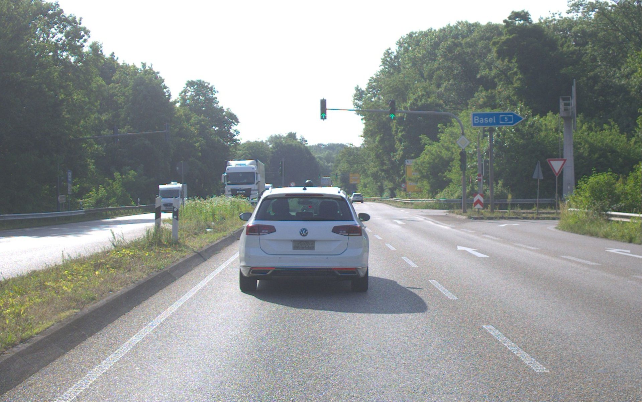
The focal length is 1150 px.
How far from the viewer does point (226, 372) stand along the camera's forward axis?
9.19m

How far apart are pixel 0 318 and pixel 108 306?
184 centimetres

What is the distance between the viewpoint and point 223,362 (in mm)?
9846

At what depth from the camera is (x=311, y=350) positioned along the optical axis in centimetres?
1052

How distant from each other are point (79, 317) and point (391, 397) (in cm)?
441

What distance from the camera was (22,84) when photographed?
56.8 m

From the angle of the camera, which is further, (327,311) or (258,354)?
(327,311)

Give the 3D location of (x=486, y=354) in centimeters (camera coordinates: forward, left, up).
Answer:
(1041, -152, -142)

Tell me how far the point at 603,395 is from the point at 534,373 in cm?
96

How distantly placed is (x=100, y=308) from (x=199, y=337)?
1671mm

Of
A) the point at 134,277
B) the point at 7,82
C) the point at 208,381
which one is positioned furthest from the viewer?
the point at 7,82

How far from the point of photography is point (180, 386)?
28.3 ft

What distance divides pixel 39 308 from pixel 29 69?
46436 mm

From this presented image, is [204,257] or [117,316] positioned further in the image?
[204,257]

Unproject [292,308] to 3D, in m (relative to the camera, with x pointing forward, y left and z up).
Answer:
(14.15, 0.33, -1.37)

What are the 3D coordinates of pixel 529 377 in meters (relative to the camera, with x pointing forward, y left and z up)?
(9.23, -1.70, -1.44)

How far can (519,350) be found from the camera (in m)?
10.6

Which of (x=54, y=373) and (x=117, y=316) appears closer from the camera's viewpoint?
(x=54, y=373)

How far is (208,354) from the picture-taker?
1030 cm

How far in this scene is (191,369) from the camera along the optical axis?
9.59 metres

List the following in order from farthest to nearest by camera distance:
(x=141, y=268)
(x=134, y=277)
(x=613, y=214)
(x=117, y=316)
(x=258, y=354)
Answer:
(x=613, y=214), (x=141, y=268), (x=134, y=277), (x=117, y=316), (x=258, y=354)

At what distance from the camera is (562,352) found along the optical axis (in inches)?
419

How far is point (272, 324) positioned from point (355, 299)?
302cm
